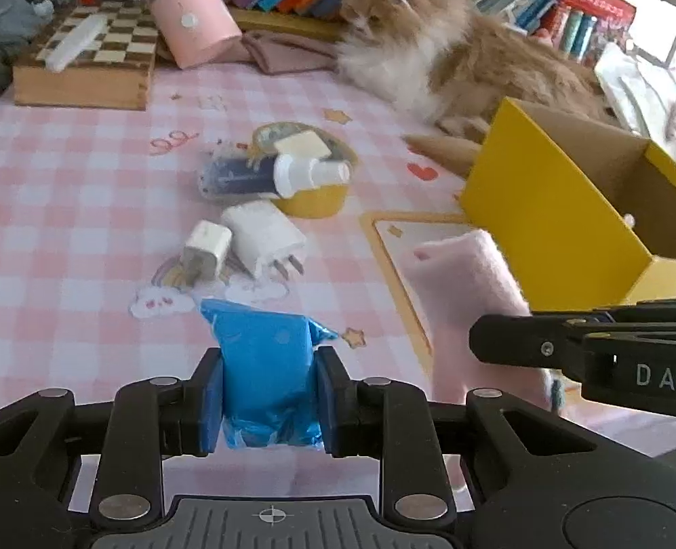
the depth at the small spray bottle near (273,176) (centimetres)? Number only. 34.5
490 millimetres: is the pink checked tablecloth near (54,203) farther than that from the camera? no
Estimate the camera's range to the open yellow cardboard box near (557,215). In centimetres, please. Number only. 35.5
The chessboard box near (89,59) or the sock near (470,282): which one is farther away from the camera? chessboard box
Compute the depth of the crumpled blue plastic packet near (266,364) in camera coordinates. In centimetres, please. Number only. 13.2
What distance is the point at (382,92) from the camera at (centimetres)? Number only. 62.9
